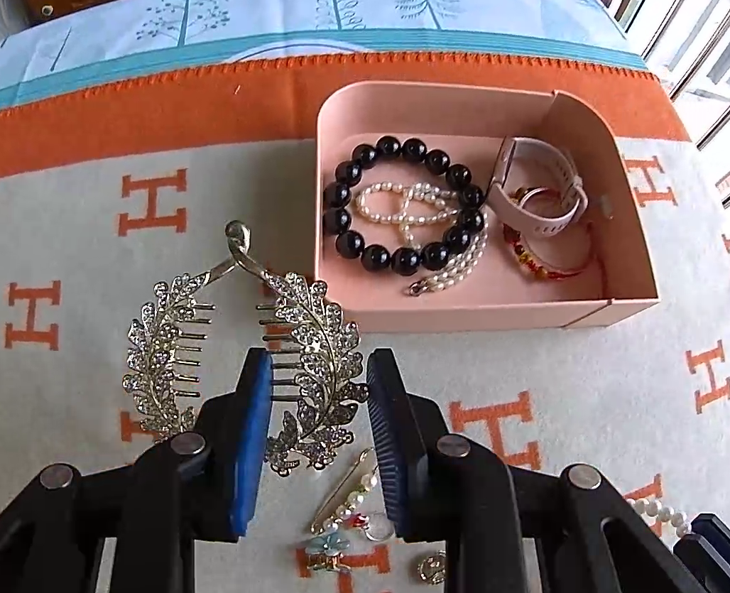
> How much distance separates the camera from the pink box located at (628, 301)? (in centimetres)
18.7
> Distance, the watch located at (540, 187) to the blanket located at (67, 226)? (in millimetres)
299
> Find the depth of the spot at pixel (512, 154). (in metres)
0.234
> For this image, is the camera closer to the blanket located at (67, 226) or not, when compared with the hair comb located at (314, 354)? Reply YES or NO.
NO
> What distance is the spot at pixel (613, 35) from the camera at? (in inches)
12.8
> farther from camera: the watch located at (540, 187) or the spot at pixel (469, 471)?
watch located at (540, 187)
